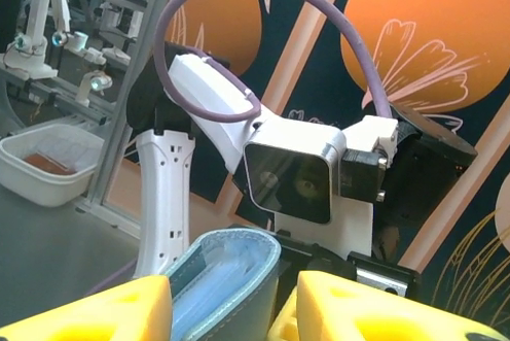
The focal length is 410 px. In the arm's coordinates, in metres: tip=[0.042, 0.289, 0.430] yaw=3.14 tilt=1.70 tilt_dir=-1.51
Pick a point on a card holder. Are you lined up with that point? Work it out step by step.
Card holder: pixel (223, 281)
Going straight down, the gripper lands at: (209, 340)
Offset right in the picture ~ 0.005 m
Offset up in the picture ~ 0.031 m
Picture right, in the arm's axes = (cos(yaw), sin(yaw)) = (cos(3.14), sin(3.14)) = (-1.000, 0.002)
Picture up, in the arm's axes = (-sin(yaw), cos(yaw)) = (-0.002, -1.000)
Move = offset right * picture right + offset up * picture up = 0.005 * (-1.000, 0.002) + 0.031 * (-0.002, -1.000) = (-0.005, -0.031) m
Target = tip + move = (0.042, 0.289) + (-0.005, -0.031) = (0.037, 0.258) m
Length of the move = sqrt((-0.005)**2 + (-0.031)**2) = 0.031 m
Lined up (within 0.02 m)? 0.031 >= 0.02, so no
